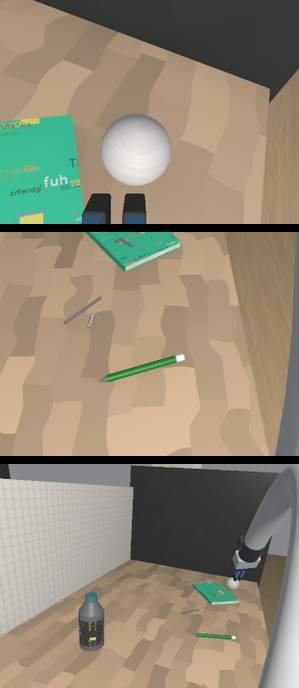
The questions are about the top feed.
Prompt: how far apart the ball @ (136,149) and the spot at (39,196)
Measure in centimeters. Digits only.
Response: 8.0

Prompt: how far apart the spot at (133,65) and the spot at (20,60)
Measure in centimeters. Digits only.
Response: 12.3

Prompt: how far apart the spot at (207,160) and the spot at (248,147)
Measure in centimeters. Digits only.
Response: 4.9

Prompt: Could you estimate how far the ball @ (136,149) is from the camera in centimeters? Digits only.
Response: 20.8

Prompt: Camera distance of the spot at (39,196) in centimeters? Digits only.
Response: 21.4

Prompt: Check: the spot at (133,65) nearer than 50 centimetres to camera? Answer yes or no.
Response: yes

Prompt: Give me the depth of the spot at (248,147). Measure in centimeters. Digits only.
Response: 29.6

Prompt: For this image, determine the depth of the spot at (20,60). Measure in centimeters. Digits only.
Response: 30.1

